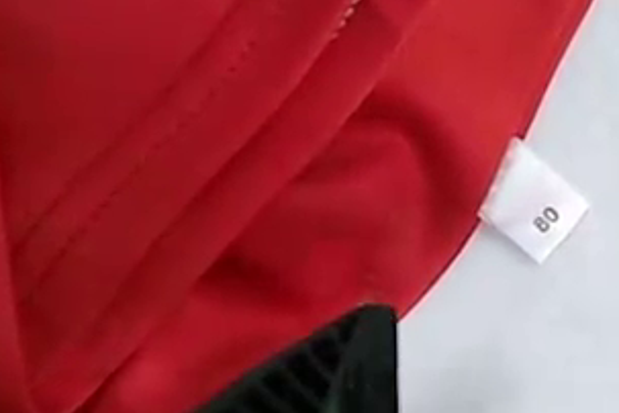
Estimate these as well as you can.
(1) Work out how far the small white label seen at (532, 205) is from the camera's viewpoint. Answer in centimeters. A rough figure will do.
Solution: 16 centimeters.
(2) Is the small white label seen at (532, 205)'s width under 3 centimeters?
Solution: Yes.
